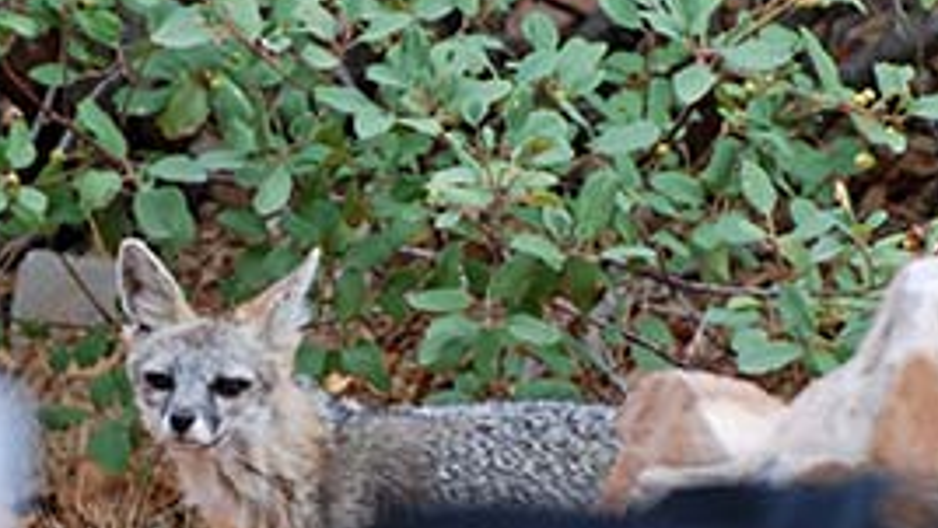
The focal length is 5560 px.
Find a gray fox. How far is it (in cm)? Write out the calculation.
Pixel: (320, 438)
Edges: (131, 379), (593, 505)
Span in pixels = sqrt((593 - 131)^2 + (505 - 379)^2) = 479 px
Real span: about 33.0 cm
Depth = focal length * real span / span in pixels = 5560 * 33.0 / 479 = 383.0 cm
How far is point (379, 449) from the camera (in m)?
3.821
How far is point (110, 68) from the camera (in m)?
3.548
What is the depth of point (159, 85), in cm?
347.8
